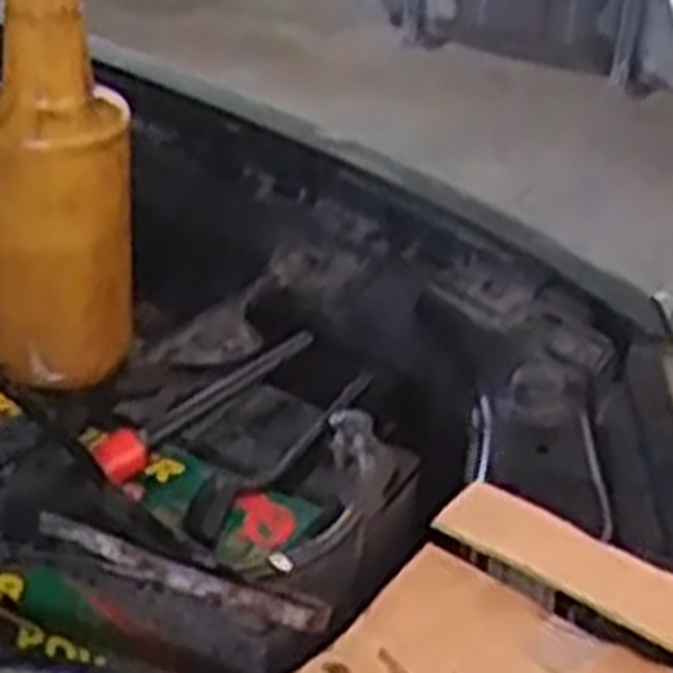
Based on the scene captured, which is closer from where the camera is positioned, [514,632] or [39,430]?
[514,632]

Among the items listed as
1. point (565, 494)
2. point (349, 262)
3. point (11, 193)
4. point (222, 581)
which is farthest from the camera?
point (349, 262)

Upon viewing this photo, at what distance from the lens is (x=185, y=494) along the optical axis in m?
0.729

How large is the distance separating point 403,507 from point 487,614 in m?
0.077

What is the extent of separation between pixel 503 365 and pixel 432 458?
0.096m

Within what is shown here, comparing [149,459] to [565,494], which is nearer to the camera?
[149,459]

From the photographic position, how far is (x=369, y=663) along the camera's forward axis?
25.42 inches

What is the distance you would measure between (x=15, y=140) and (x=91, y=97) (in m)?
0.056

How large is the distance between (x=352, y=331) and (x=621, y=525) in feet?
0.759

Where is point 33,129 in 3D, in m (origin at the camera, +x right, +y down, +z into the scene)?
(-0.160, -0.109, 0.729)

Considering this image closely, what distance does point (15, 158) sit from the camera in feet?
2.399

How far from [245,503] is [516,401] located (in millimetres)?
207

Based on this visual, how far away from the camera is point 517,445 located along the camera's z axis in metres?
0.849

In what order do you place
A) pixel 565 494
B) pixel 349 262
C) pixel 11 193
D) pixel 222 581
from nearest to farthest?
pixel 222 581
pixel 11 193
pixel 565 494
pixel 349 262

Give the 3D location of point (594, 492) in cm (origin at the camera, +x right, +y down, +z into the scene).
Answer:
(15.3, 9.3, 83.8)

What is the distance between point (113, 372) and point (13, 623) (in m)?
0.151

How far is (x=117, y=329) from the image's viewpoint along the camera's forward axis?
804 mm

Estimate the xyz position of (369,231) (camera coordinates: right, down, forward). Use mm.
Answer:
(22, -71, 937)

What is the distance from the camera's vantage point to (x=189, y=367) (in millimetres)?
809

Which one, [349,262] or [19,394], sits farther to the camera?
[349,262]

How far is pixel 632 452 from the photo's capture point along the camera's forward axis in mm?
838

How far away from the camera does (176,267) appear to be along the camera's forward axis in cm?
106.5

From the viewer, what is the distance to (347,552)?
67.3 centimetres
